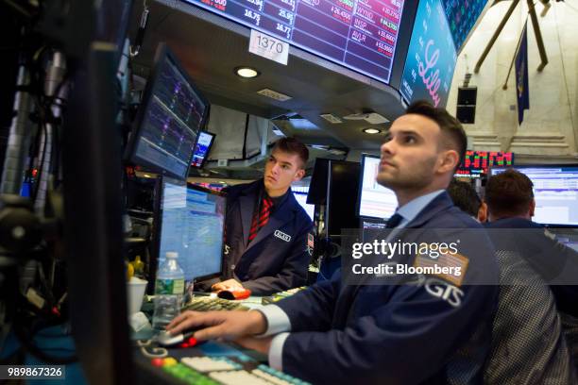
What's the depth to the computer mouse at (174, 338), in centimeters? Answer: 105.4 centimeters
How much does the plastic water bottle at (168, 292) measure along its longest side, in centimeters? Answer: 20.6 centimeters
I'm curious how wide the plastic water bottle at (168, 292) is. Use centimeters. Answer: 7.3 centimeters
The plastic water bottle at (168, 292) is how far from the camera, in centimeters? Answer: 128.3 centimeters
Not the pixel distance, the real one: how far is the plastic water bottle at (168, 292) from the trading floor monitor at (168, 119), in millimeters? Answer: 519 millimeters
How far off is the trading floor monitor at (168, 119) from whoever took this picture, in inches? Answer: 57.9 inches
